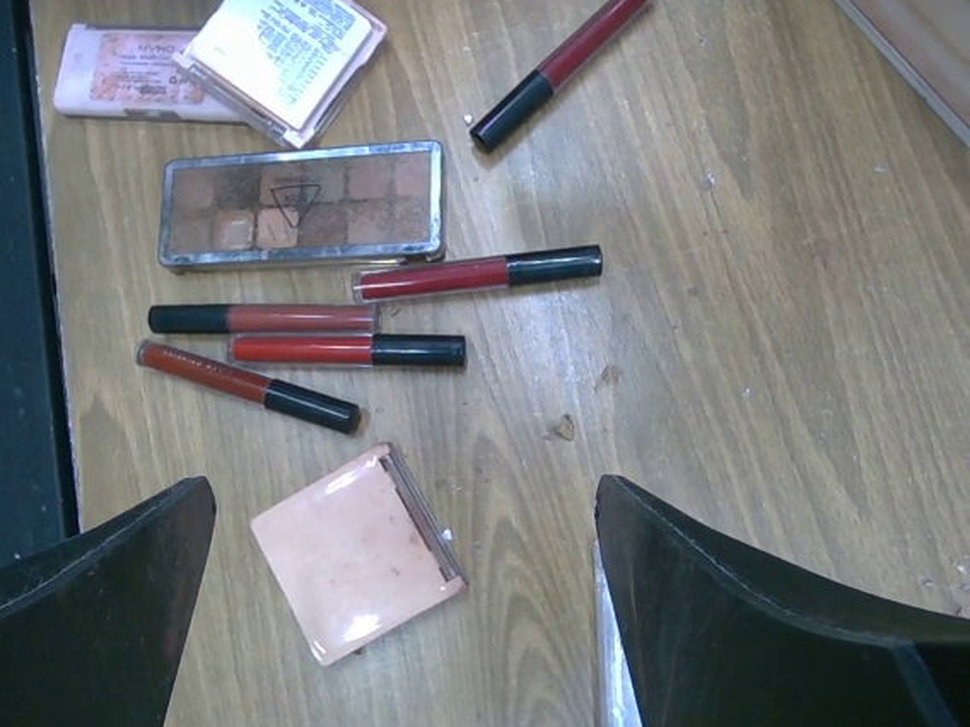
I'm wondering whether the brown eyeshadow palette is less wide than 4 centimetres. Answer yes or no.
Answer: no
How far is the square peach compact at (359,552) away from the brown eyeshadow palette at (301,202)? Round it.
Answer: Just about 15 centimetres.
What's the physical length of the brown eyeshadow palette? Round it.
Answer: That's around 13 centimetres.
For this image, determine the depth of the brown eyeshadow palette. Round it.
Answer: I'd estimate 30 centimetres.
